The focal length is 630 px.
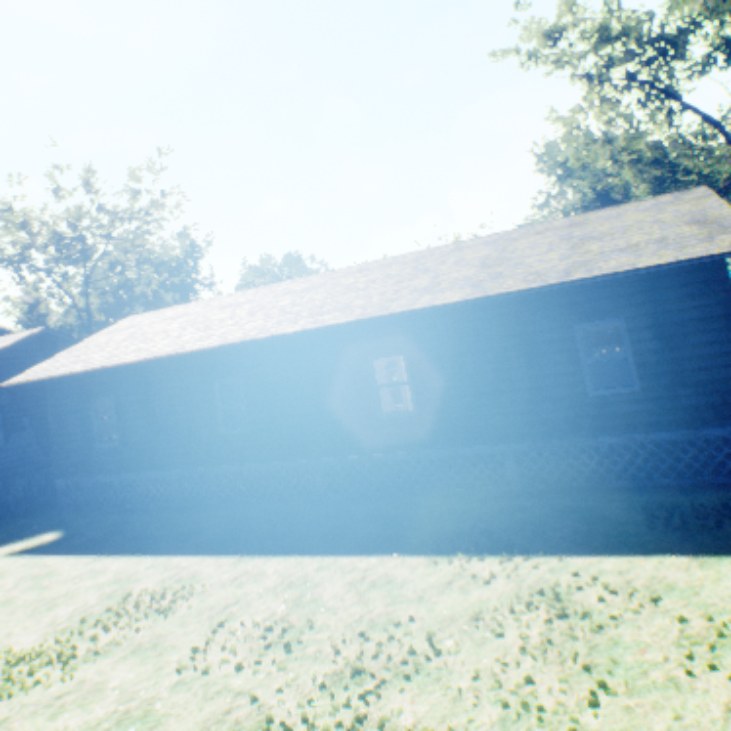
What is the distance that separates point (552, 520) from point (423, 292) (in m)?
5.89

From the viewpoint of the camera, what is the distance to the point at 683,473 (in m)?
15.2

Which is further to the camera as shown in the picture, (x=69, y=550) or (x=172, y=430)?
(x=172, y=430)

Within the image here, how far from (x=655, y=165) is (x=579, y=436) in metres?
24.9

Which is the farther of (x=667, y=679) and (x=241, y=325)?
(x=241, y=325)

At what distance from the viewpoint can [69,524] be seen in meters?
18.9

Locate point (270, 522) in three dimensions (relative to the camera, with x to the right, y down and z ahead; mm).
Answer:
(-2390, 3692, 15808)

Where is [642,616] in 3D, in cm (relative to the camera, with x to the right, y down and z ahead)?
(329, 295, 865)

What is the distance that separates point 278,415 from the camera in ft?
58.2

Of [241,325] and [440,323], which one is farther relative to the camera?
[241,325]

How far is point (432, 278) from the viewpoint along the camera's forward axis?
16.9 m

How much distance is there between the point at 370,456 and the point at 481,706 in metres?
9.72

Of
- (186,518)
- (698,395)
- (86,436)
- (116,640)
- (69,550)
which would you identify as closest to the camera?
(116,640)

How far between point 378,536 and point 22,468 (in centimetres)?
1689

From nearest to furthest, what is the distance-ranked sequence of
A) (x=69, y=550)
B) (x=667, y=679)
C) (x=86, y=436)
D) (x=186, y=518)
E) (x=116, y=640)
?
(x=667, y=679), (x=116, y=640), (x=69, y=550), (x=186, y=518), (x=86, y=436)

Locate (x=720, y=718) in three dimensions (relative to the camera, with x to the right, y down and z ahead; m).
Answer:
(3.09, 3.04, 6.53)

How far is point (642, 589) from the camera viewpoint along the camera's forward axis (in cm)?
943

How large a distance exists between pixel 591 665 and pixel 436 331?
9.20 metres

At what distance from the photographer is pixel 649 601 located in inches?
355

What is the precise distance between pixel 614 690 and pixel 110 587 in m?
9.21

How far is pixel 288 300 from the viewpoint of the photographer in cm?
1968

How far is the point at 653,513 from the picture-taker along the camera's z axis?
12658 mm

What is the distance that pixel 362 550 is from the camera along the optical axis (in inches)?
501
